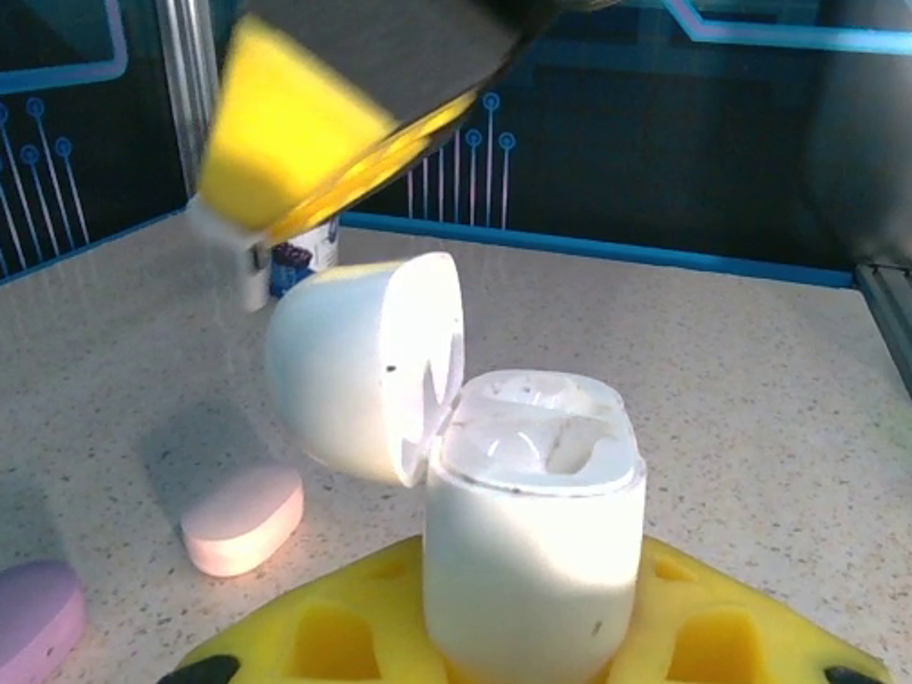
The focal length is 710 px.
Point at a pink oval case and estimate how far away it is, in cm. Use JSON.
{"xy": [243, 518], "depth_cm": 30.3}
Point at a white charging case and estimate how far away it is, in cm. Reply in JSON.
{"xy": [534, 518], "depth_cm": 5.6}
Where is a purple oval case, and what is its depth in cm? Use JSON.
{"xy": [2, 641], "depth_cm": 24.2}
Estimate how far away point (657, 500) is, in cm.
36.2
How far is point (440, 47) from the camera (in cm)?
14.7
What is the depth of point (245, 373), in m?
0.463
